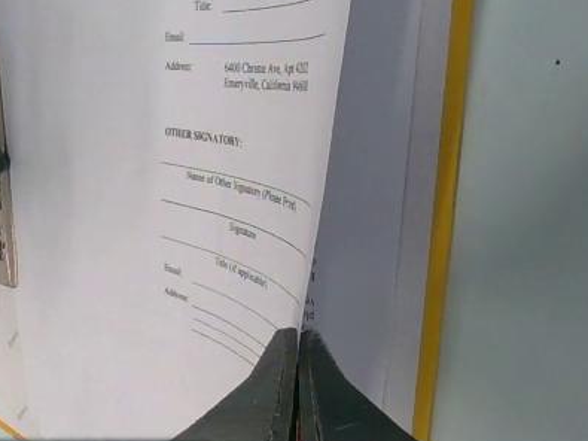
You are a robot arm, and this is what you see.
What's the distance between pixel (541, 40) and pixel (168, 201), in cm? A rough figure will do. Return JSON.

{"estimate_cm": 13}

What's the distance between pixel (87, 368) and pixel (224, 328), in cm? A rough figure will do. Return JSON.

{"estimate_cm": 10}

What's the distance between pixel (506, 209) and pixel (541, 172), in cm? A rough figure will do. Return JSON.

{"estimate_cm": 1}

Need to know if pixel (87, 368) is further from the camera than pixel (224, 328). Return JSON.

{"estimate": true}

